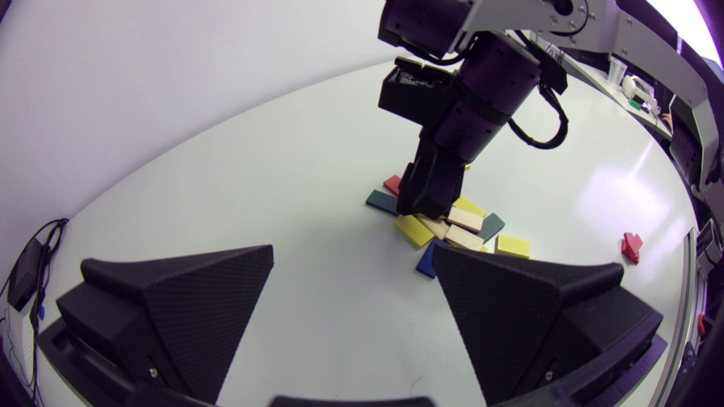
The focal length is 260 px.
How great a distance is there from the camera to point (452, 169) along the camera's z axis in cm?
21.2

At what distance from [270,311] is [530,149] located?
1.425 ft

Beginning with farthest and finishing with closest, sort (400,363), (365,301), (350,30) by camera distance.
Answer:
(350,30)
(365,301)
(400,363)

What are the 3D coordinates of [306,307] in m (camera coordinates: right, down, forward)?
(-0.042, 0.115, 0.220)

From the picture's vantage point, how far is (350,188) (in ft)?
1.06

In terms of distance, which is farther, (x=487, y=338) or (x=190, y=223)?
(x=190, y=223)

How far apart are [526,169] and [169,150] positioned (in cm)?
68.9

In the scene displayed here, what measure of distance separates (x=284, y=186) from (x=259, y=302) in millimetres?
160

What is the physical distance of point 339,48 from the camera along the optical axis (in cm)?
57.5

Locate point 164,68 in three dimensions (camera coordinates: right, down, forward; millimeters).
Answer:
(-371, -233, 371)

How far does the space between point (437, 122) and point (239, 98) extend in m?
0.47

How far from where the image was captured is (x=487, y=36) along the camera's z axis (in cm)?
14.9

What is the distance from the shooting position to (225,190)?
1.129 feet

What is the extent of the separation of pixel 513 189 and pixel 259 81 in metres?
0.53

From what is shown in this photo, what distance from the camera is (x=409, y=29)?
154 millimetres

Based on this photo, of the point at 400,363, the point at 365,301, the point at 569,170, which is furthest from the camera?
the point at 569,170

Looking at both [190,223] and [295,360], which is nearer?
[295,360]

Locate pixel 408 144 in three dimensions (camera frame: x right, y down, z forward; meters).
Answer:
(0.085, -0.060, 0.376)

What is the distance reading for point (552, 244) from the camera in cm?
22.7

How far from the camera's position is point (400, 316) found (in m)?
0.21

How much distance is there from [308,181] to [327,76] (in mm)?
378

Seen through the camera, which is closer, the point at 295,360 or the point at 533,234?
the point at 295,360

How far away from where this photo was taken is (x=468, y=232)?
0.836ft
